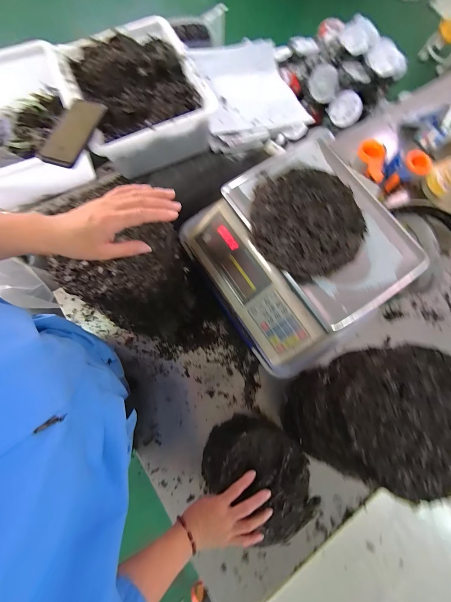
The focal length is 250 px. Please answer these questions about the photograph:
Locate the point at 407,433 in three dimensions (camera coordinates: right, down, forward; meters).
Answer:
(0.247, 0.179, 0.338)

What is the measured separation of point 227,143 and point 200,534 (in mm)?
826

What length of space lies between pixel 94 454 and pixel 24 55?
34.97 inches

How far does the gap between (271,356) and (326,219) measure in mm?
269

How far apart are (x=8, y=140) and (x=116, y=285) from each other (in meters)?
0.58

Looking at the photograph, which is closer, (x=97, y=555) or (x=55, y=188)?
(x=97, y=555)

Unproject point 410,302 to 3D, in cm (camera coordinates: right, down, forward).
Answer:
(53.2, 0.5, 71.7)

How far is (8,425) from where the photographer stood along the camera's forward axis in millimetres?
187

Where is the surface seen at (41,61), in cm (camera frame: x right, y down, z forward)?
(-45.3, -58.7, 61.3)

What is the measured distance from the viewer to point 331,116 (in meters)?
1.36

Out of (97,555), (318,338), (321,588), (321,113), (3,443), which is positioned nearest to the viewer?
(3,443)

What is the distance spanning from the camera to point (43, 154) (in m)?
0.48

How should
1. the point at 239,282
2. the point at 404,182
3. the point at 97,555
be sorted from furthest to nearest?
1. the point at 404,182
2. the point at 239,282
3. the point at 97,555

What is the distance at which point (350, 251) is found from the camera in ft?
1.35

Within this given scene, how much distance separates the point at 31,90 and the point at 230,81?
1.712 ft

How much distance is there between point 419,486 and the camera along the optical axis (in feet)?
1.09

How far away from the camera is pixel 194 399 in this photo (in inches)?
24.91

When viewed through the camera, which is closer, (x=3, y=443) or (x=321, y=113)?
(x=3, y=443)

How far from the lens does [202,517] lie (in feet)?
1.44

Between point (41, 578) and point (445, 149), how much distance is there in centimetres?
127.3

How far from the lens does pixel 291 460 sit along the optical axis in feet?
1.64

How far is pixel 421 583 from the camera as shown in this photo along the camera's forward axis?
0.57 meters

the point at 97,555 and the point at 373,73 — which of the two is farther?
the point at 373,73
